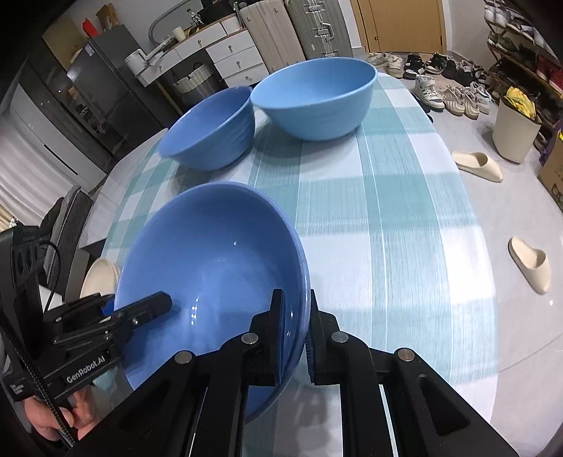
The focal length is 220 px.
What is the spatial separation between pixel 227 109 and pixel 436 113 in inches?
42.75

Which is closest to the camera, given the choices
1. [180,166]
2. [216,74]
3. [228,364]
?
[228,364]

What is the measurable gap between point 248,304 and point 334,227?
0.109m

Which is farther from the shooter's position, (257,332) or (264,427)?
(264,427)

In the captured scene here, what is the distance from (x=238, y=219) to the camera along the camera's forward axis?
0.524 ft

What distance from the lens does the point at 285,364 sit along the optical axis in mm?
88

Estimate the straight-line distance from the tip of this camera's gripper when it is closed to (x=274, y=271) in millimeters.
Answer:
36

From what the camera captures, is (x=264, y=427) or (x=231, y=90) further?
(x=231, y=90)

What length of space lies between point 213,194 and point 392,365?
5.99 inches

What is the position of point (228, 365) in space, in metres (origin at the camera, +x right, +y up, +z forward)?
(-0.021, -0.041, 0.062)

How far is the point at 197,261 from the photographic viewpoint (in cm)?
18.3

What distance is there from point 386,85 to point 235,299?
0.438 meters

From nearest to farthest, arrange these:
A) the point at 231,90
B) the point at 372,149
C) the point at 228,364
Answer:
the point at 228,364 → the point at 372,149 → the point at 231,90

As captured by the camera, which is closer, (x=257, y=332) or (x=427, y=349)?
(x=257, y=332)

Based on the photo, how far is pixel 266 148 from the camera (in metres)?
0.301

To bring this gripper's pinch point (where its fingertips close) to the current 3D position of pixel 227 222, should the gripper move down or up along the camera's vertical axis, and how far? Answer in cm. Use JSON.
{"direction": "up", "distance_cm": 5.3}

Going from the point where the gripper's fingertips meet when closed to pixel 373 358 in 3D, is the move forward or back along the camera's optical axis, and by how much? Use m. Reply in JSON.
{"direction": "back", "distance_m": 0.061}

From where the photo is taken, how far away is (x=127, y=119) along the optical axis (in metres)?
1.319

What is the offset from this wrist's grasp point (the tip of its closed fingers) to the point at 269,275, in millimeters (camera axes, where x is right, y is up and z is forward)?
(-17, 12, 35)

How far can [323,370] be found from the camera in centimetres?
6.3

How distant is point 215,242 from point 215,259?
0.055 ft

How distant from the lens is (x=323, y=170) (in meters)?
0.247

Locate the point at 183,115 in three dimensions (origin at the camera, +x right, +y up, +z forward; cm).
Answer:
(-18.9, 22.4, 29.7)

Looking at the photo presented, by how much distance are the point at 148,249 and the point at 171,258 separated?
0.024 metres

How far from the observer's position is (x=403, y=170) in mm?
213

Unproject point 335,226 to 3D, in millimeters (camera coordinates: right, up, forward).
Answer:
(44, 16, 211)

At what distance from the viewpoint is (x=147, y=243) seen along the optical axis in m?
0.159
